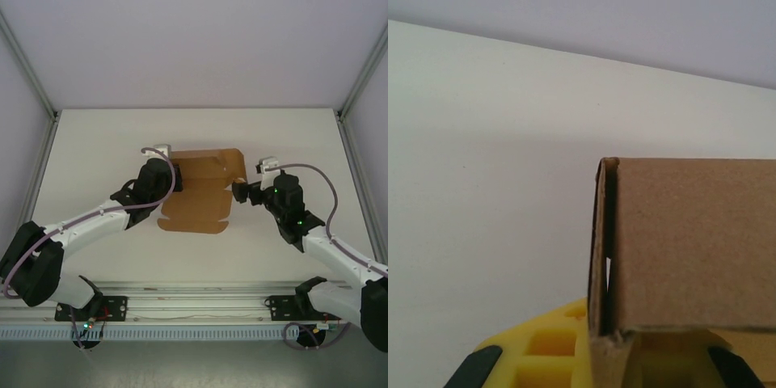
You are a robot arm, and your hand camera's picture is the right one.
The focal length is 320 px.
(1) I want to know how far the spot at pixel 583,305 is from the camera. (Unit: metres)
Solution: It's about 0.086 metres away.
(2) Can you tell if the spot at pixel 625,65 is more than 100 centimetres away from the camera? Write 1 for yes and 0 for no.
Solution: 0
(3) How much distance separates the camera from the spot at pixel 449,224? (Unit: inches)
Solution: Close to 10.7 inches.
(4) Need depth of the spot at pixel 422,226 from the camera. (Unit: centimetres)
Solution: The camera is 26.6 centimetres from the spot at pixel 422,226.
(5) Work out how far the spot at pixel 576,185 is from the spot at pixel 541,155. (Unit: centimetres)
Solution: Around 4.9 centimetres, point to point.
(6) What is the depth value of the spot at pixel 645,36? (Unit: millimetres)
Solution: 465 millimetres or so.
